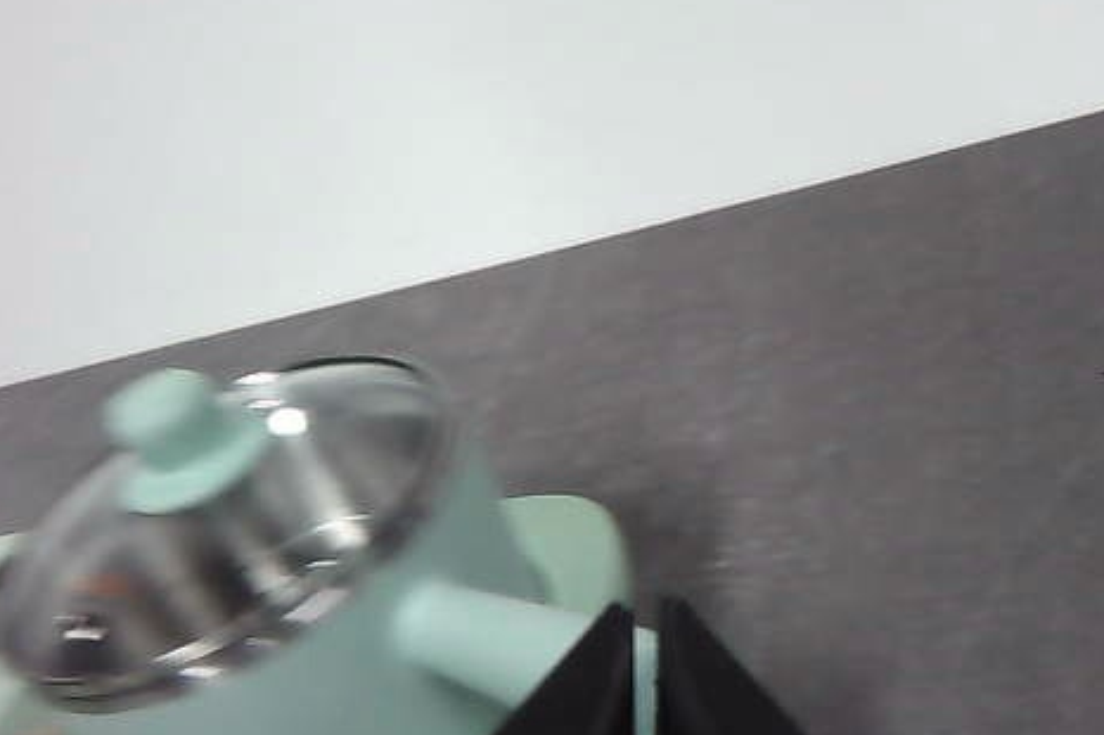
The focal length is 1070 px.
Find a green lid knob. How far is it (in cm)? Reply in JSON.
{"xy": [197, 444], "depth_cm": 32.5}
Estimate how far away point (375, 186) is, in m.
0.802
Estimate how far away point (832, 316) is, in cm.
59.7
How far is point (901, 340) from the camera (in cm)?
55.5
